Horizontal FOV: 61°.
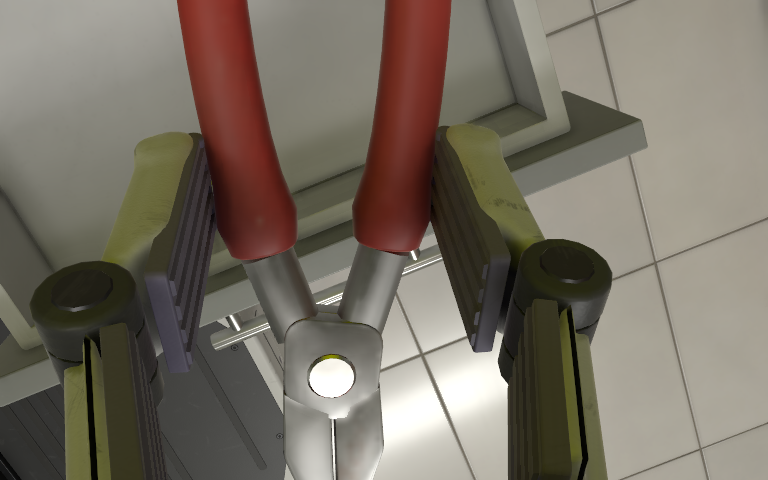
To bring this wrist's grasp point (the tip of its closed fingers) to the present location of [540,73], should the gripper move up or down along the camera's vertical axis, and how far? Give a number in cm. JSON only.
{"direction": "up", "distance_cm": 8.9}

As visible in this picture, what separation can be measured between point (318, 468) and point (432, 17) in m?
0.11

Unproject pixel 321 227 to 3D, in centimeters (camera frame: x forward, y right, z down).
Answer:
(39.1, -3.7, -0.7)

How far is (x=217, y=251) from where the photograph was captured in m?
0.39

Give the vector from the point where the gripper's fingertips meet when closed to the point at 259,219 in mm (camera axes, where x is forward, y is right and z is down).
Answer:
(2, -14, 2)

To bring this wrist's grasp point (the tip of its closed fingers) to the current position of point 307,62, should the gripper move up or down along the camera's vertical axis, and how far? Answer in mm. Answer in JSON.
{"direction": "up", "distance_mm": 106}

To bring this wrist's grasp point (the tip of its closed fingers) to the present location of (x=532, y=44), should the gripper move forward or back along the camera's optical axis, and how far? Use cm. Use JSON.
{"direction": "forward", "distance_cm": 23.1}

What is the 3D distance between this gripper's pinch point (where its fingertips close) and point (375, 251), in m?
0.02

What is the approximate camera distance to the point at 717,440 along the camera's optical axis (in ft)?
3.94

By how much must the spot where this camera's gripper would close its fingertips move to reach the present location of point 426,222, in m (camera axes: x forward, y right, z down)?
(0.009, 0.021, 0.002)

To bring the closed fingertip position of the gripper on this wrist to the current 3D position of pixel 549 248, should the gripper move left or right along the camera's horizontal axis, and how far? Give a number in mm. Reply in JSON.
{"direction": "right", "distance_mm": 39}

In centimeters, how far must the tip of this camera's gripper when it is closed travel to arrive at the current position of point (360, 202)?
1.0

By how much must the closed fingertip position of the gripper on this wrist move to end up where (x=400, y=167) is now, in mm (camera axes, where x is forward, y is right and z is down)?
(3, 15, -9)

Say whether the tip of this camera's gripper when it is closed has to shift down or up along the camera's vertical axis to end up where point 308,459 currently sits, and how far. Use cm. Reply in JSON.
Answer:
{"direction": "down", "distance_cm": 6.0}

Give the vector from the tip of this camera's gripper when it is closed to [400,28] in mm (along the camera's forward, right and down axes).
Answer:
(-5, 15, -36)

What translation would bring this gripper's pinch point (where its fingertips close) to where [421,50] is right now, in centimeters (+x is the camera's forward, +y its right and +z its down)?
(-0.4, 2.0, -3.2)

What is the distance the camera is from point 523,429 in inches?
3.59

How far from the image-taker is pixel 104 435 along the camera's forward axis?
8.0 cm
